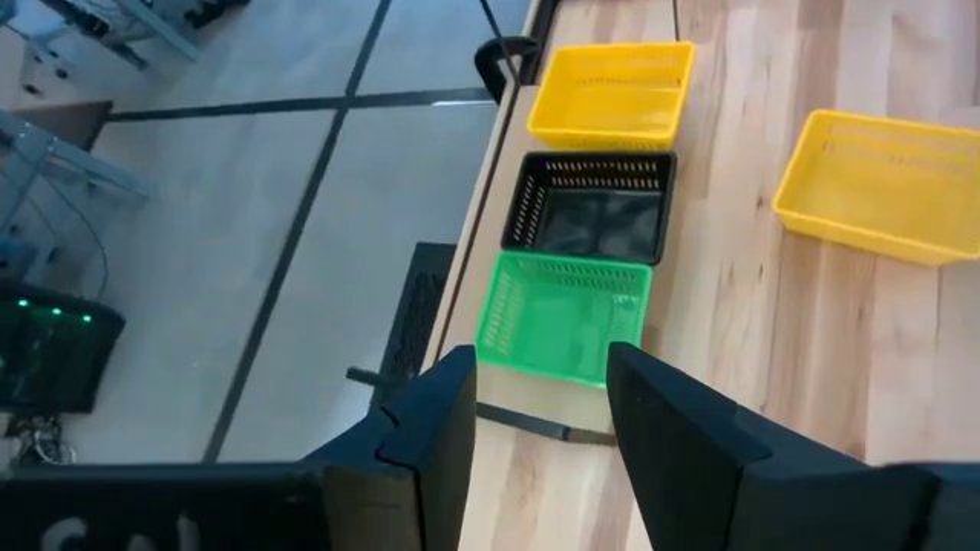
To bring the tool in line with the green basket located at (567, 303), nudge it right.
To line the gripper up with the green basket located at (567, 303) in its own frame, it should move 6.4 centimetres right and 14.4 centimetres down.
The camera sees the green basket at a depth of 51.8 centimetres.
